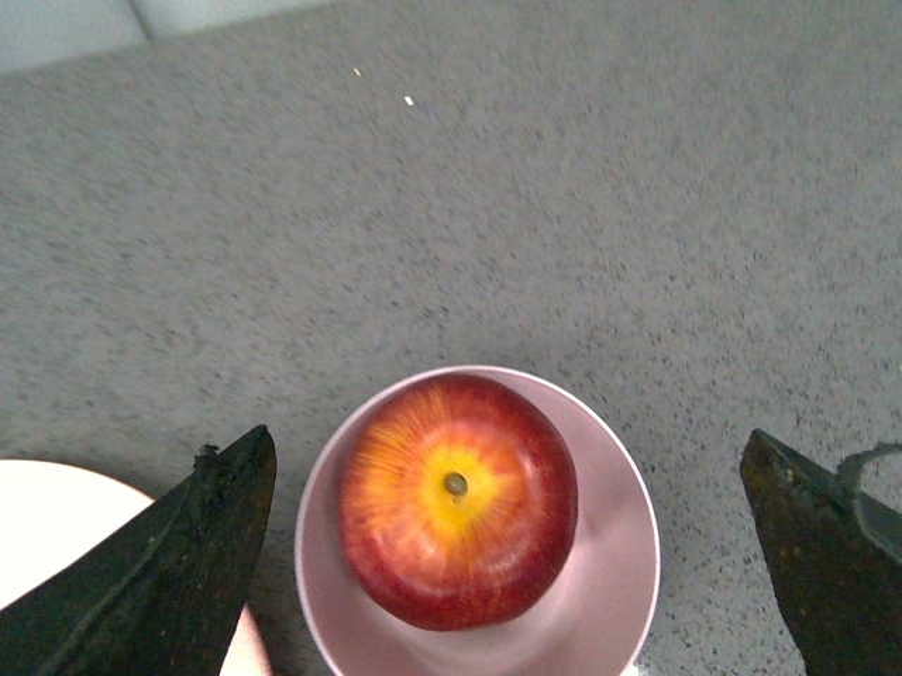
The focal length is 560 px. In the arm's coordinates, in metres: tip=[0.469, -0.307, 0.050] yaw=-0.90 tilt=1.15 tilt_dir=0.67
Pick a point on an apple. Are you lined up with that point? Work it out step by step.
Apple: at (460, 499)
Going straight down, the gripper lands at: (484, 552)
Error right in the image ≈ -0.007 m
Error up in the image ≈ 0.014 m
Image right, in the arm's axes = (cos(yaw), sin(yaw)) = (cos(-0.90), sin(-0.90)) = (0.622, -0.783)
Image up, in the arm's axes = (-sin(yaw), cos(yaw)) = (0.783, 0.622)
Move = error right × image right + error up × image up = -0.007 × (0.622, -0.783) + 0.014 × (0.783, 0.622) = (0.007, 0.014) m
Goal = tip + move = (0.469, -0.307) + (0.007, 0.014) = (0.476, -0.293) m
Length of the move = √(0.007² + 0.014²) = 0.016 m
Lined up (within 0.02 m)? 0.016 < 0.02, so yes
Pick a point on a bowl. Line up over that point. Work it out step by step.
Bowl: at (620, 558)
Going straight down, the gripper lands at: (484, 552)
Error right in the image ≈ 0.050 m
Error up in the image ≈ 0.010 m
Image right, in the arm's axes = (cos(yaw), sin(yaw)) = (cos(-0.90), sin(-0.90)) = (0.622, -0.783)
Image up, in the arm's axes = (-sin(yaw), cos(yaw)) = (0.783, 0.622)
Move = error right × image right + error up × image up = 0.050 × (0.622, -0.783) + 0.010 × (0.783, 0.622) = (0.039, -0.033) m
Goal = tip + move = (0.469, -0.307) + (0.039, -0.033) = (0.508, -0.340) m
Length of the move = √(0.039² + (-0.033)²) = 0.051 m
Already lined up (within 0.02 m)? 0.051 ≥ 0.02, so no
